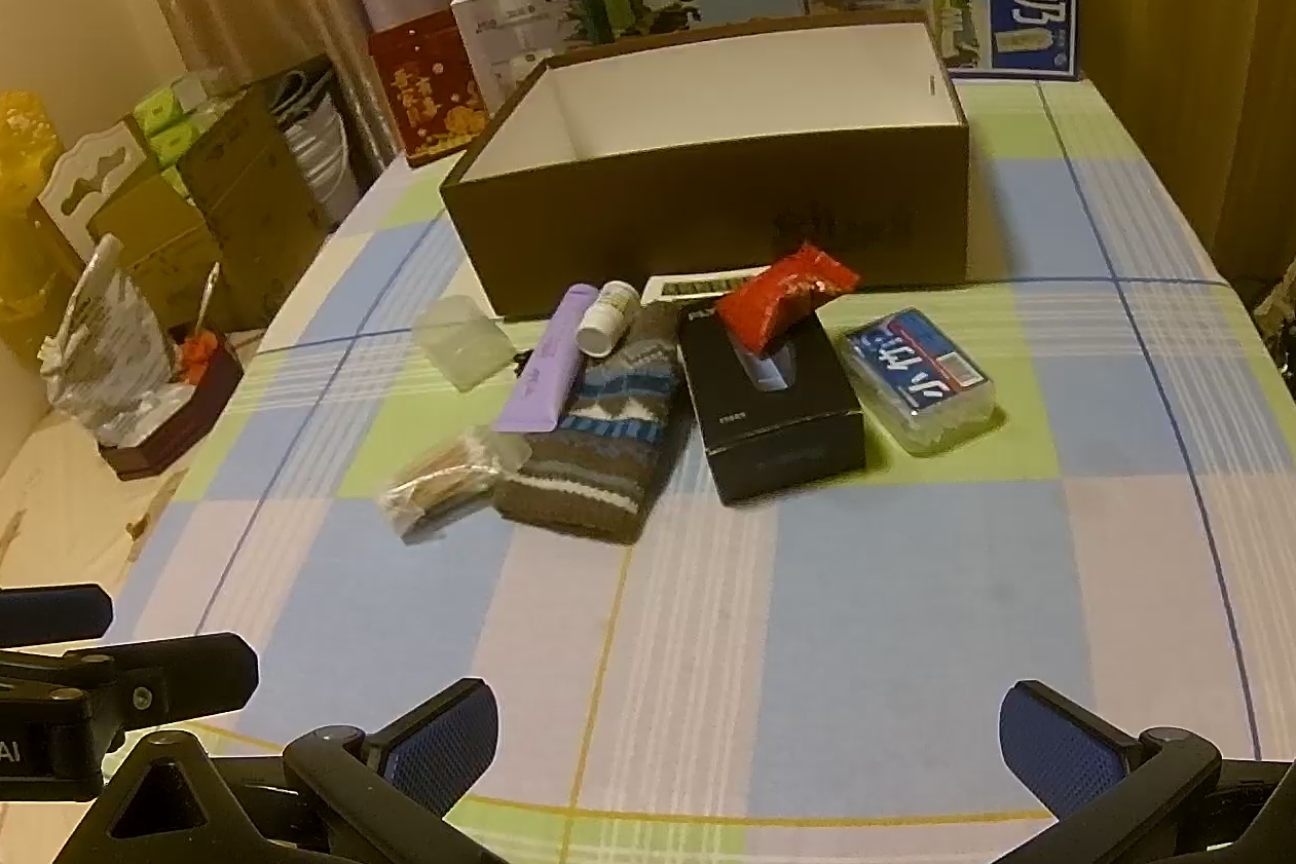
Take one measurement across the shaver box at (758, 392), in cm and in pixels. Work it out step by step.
True span: about 7.8 cm
Opposite edges: (695, 409), (843, 371)
Span in the image = sqrt((843 - 695)^2 + (409 - 371)^2) = 153 px
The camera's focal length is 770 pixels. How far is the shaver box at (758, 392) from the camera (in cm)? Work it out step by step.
Depth = focal length * true span / span in the image = 770 * 7.8 / 153 = 39.3 cm
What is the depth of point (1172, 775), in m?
0.074
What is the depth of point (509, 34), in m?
0.645
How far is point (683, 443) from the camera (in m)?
0.434
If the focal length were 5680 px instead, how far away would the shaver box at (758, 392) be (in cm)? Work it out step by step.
Depth = focal length * true span / span in the image = 5680 * 7.8 / 153 = 289.6 cm
